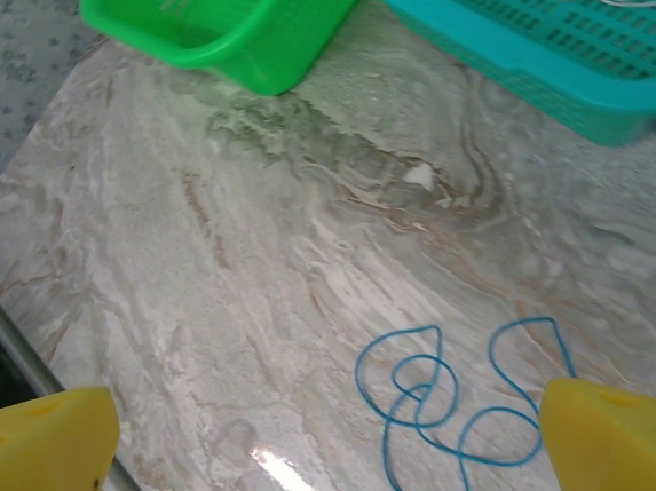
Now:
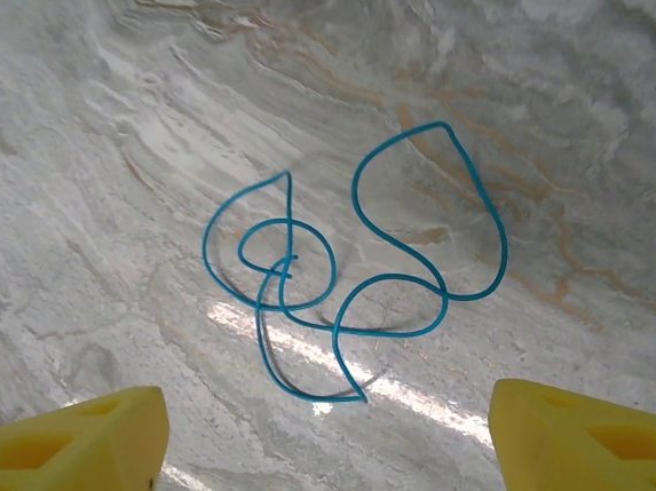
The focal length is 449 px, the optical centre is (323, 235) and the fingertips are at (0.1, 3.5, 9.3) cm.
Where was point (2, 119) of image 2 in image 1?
[228, 245]
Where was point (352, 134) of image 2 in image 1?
[481, 312]
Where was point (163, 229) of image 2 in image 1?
[326, 345]
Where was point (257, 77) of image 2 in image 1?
[420, 261]
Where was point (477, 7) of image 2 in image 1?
[578, 253]
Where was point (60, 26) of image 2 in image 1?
[289, 199]
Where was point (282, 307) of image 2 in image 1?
[407, 423]
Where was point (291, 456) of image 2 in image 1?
out of view
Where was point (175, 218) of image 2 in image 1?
[338, 339]
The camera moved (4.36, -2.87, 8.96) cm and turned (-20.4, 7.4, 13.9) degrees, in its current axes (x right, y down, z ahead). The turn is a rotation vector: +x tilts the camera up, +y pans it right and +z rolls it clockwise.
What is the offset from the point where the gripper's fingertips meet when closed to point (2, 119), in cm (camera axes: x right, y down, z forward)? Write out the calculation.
In image 1: (228, 245)
Lens distortion: small
Corrected for the turn = (228, 245) rotated by (20.4, -7.4, -13.9) degrees = (144, 111)
Shift in x = 144 - 2 = 142 px
Pixels from centre = 144 - 323 = -179 px
Depth = (focal length * move right - pixels from centre * move ahead) / shift = (449 * 4.36 - (-179) * 8.96) / 142 = (1957.64 - (-1603.84)) / 142 = 3561.48 / 142 = 25.1 cm
Right of the camera ~ -18.2 cm
Down from the camera ~ -6.6 cm
Offset = (right, down, depth) - fingertips = (-18.2, -6.6, 25.1) - (0.1, 3.5, 9.3) = (-18.3, -10.1, 15.8) cm
If I closed now, would that point be between the fingertips? no
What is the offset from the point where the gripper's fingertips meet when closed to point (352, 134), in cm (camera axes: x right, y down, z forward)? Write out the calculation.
In image 1: (481, 312)
Lens distortion: small
Corrected for the turn = (481, 312) rotated by (20.4, -7.4, -13.9) degrees = (414, 119)
Shift in x = 414 - 352 = 62 px
Pixels from centre = 414 - 323 = 91 px
Depth = (focal length * move right - pixels from centre * move ahead) / shift = (449 * 4.36 - 91 * 8.96) / 62 = (1957.64 - 815.36) / 62 = 1142.28 / 62 = 18.4 cm
Right of the camera = (x - centre x) * depth / focal length = (352 - 323) * 18.4 / 449 = 1.2 cm
Down from the camera = (y - centre y) * depth / focal length = (134 - 235) * 18.4 / 449 = -4.1 cm
Offset = (right, down, depth) - fingertips = (1.2, -4.1, 18.4) - (0.1, 3.5, 9.3) = (1.1, -7.6, 9.1) cm
If I closed now, would that point be between the fingertips? no
